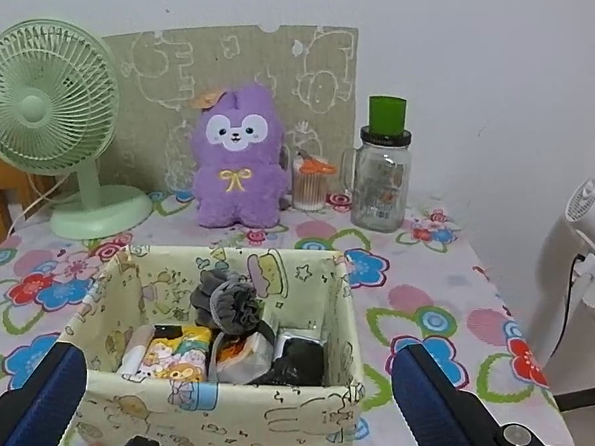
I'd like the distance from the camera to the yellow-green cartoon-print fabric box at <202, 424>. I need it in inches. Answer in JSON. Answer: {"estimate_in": 9.0}
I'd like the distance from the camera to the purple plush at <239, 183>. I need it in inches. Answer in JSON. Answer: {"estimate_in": 22.5}
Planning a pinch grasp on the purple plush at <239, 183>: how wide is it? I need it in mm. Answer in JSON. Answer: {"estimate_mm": 126}
